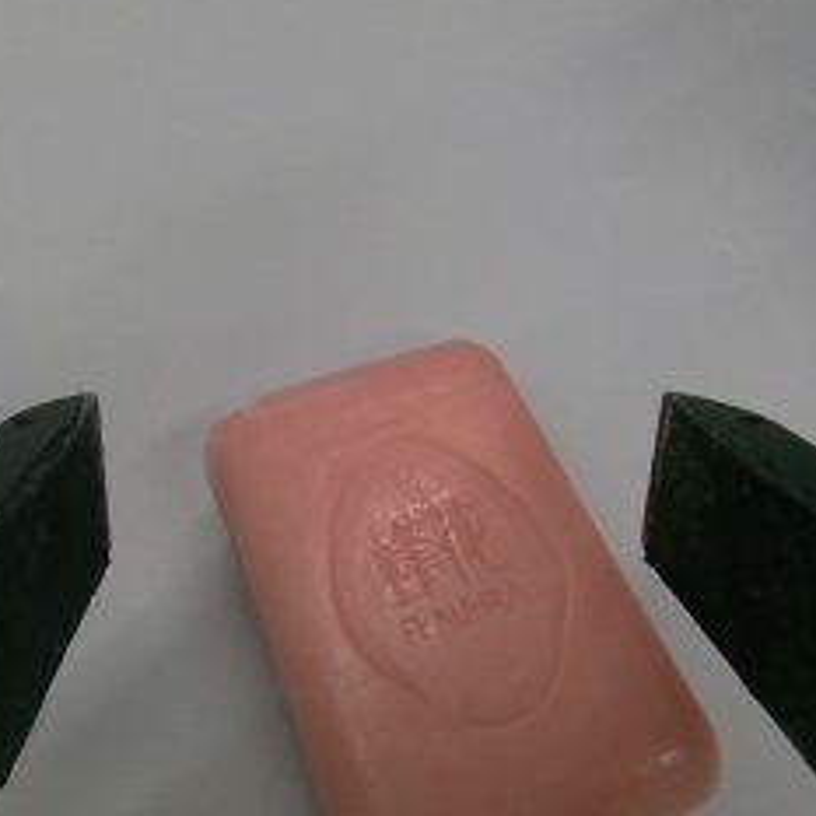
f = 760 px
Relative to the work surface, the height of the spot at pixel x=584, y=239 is 0.000 metres.
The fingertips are 0.032 metres off the work surface.
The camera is 0.134 metres above the work surface.
